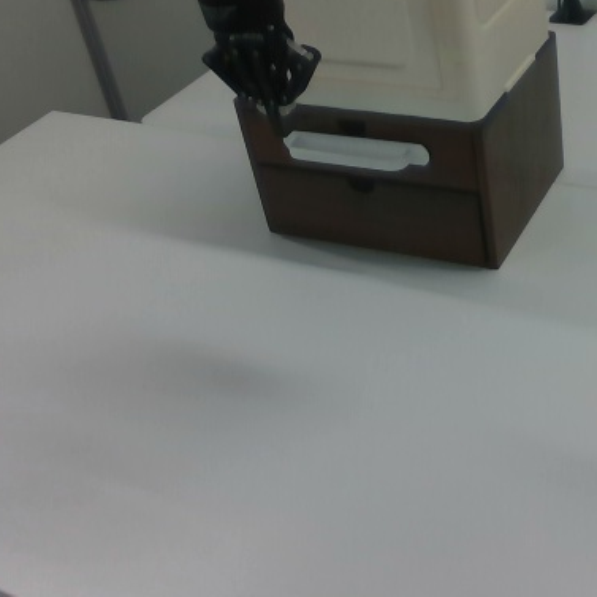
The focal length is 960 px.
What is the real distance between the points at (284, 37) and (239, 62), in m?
0.054
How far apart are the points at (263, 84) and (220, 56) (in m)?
0.059
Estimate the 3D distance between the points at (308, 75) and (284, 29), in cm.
4.9
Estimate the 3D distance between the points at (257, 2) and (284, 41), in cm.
4.6
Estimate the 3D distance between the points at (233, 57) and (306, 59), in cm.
7.7
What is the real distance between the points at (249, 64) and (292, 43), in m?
0.054
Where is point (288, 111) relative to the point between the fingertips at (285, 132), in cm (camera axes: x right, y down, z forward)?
0.7, -1.9, -2.2
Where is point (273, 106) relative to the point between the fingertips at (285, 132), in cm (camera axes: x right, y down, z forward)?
-0.8, -2.3, -2.8
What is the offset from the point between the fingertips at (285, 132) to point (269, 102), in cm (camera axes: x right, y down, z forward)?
-1.0, -2.6, -3.5
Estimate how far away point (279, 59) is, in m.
0.906
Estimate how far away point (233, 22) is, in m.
0.868
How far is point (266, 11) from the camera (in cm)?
87.4
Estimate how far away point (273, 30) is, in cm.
88.8
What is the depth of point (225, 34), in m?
0.877
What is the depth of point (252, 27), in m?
0.873
